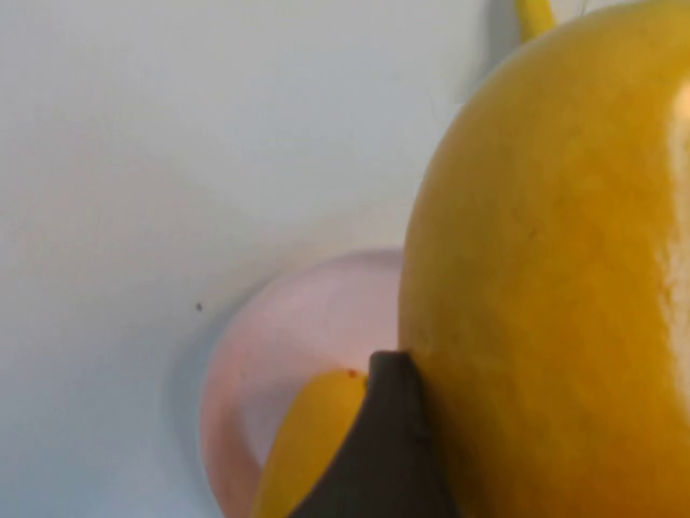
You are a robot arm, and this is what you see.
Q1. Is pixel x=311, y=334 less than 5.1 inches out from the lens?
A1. No.

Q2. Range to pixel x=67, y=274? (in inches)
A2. 13.1 inches.

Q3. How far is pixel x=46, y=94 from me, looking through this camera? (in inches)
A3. 12.7 inches.

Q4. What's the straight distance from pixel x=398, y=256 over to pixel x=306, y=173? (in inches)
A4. 2.3 inches.

